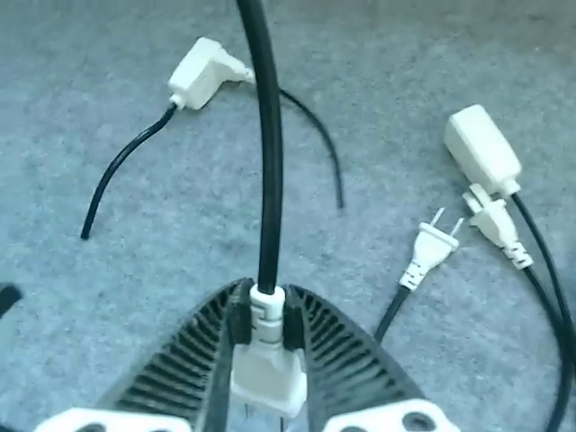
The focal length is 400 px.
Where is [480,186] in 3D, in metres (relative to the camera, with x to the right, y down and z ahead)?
(0.104, -0.017, 0.232)

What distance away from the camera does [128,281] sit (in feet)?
0.896

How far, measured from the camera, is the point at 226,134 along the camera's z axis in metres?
0.303

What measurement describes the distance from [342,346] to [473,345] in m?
0.151

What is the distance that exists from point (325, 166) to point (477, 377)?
154mm

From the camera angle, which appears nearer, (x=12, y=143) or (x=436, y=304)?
(x=436, y=304)

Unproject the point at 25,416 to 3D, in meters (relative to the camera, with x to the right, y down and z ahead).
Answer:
(-0.171, 0.125, 0.252)

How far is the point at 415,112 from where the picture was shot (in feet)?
0.914

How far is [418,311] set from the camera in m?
0.230

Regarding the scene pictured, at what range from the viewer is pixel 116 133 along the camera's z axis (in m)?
0.325

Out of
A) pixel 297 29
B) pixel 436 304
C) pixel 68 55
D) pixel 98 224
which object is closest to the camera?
pixel 436 304

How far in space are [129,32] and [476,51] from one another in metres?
0.295

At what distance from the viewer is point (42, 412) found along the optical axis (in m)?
0.251

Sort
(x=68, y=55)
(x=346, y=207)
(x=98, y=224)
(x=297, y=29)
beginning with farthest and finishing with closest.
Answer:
(x=68, y=55)
(x=297, y=29)
(x=98, y=224)
(x=346, y=207)

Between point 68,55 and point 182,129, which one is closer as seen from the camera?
point 182,129

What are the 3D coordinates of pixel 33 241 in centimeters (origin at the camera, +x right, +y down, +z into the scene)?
(-19.6, 1.9, 30.2)

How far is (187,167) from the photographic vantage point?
29.8 cm

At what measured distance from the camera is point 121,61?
357mm

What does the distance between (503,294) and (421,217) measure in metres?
0.062

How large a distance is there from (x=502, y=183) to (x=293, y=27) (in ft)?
0.681

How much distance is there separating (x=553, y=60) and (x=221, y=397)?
0.984 ft

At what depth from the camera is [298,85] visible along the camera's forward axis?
1.006ft

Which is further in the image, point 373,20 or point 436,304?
point 373,20
